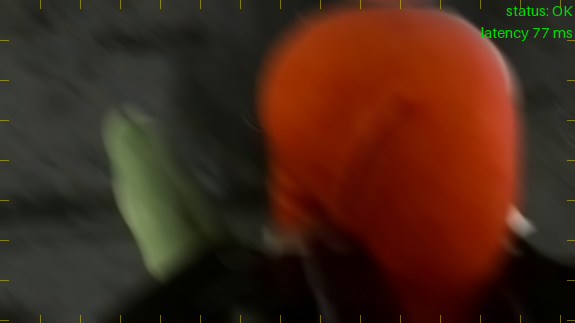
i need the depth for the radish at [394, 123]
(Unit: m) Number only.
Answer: 0.128
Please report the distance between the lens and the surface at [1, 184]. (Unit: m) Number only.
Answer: 0.324
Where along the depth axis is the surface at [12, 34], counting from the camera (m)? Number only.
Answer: 0.299
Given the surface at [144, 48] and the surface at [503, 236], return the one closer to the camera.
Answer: surface at [503, 236]
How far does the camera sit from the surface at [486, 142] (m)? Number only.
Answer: 0.126
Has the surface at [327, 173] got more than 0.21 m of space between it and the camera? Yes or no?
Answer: No.
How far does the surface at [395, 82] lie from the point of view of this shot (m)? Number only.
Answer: 0.128
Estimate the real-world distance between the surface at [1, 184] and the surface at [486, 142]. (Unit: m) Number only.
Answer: 0.262
